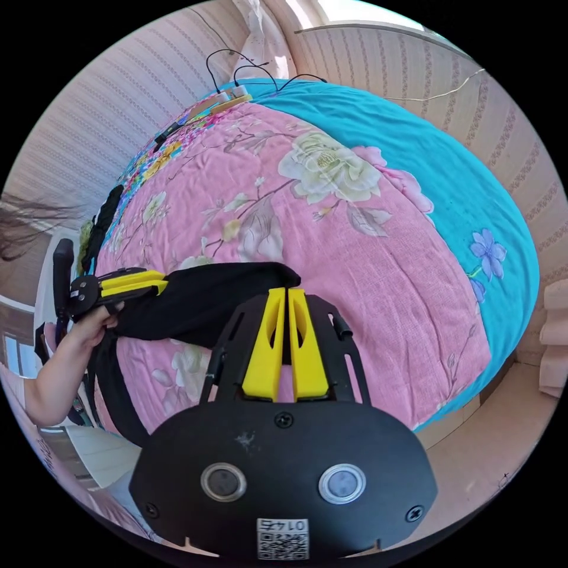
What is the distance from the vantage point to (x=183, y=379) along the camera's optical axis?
204 mm

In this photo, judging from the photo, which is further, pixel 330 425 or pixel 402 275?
pixel 402 275

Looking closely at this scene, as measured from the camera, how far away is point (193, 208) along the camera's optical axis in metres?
0.270

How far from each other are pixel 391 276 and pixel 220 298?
0.661 feet

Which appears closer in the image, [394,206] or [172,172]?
[394,206]

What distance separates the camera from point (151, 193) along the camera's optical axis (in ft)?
1.205

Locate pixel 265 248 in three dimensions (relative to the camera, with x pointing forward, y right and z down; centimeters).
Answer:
(20.3, -2.6, -5.2)

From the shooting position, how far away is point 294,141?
0.749ft

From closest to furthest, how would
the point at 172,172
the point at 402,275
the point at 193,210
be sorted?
the point at 402,275 < the point at 193,210 < the point at 172,172

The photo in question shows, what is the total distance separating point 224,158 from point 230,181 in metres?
0.099

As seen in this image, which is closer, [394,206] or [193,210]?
[394,206]

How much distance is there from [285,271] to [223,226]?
133 mm

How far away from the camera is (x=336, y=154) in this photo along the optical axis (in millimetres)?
196

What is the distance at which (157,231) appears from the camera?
0.977ft

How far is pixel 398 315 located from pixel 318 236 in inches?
4.81

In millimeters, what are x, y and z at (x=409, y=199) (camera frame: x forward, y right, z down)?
(156, 156, -115)

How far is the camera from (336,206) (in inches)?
7.21

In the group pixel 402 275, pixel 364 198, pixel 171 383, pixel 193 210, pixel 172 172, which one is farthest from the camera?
pixel 172 172

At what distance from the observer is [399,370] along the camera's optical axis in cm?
12.9

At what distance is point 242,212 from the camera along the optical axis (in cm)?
22.7

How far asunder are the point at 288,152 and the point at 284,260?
204mm

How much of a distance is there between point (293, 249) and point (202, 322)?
0.152 meters

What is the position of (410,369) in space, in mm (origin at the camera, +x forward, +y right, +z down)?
(124, 123, 78)
